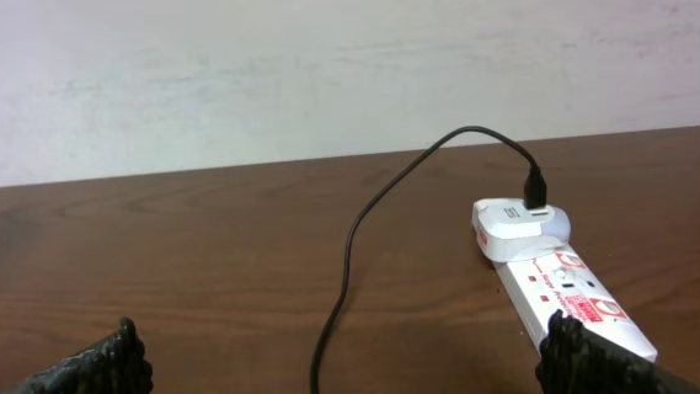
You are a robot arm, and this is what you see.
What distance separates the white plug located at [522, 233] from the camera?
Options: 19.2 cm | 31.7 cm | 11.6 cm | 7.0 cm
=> 31.7 cm
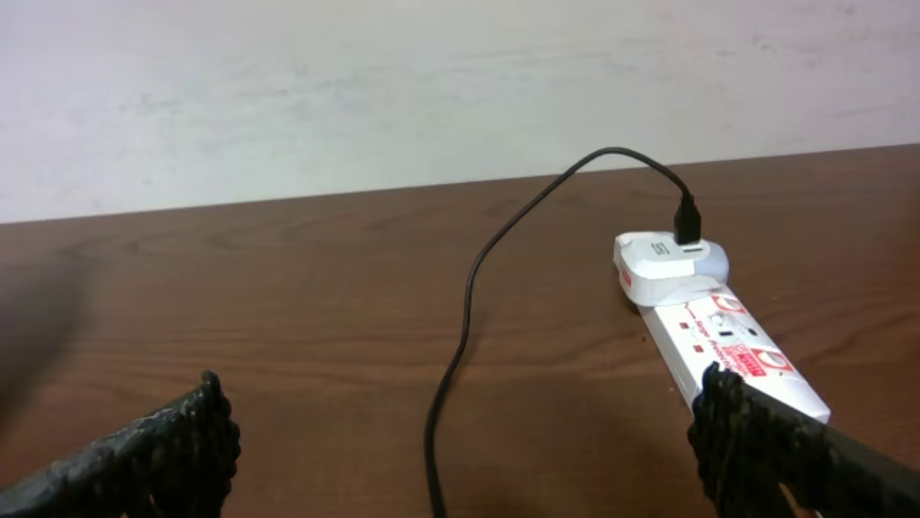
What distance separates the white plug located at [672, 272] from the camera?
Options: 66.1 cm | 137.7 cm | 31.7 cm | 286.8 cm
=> 31.7 cm
